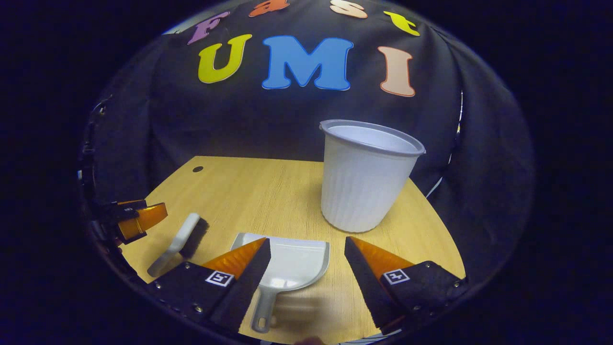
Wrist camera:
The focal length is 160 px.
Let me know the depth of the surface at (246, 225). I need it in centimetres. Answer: about 35.0cm
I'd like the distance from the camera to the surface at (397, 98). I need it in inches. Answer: about 19.5in
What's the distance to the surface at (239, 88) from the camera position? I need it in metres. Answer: about 0.529m
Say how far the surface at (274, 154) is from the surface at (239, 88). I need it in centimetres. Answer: about 40.0cm
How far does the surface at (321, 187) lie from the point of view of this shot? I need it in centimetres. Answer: about 52.1cm
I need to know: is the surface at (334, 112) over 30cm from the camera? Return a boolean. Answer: true
